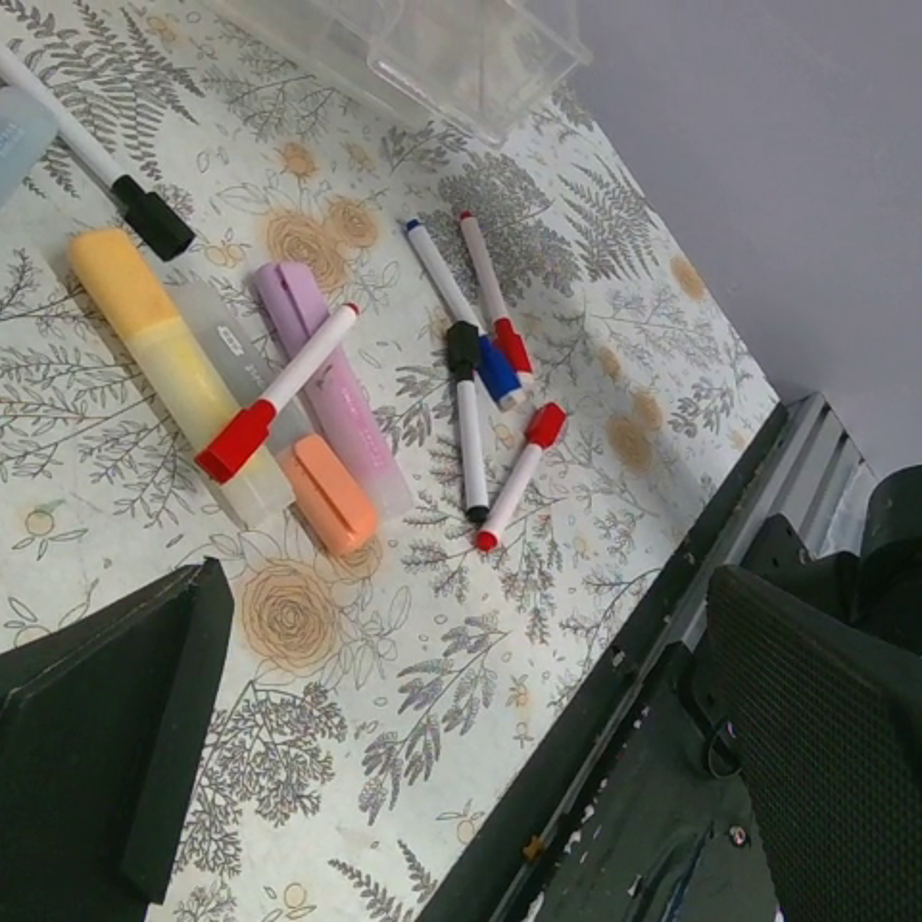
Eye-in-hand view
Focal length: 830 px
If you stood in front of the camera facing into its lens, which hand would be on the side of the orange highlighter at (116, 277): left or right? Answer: Right
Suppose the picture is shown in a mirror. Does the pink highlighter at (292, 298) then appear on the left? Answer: No
